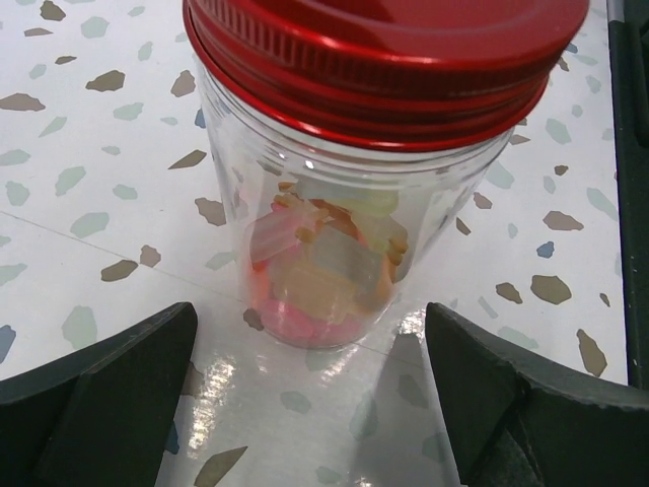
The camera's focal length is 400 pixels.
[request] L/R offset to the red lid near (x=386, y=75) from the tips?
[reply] Right: 1.5cm
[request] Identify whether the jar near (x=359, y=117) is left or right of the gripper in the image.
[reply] Right
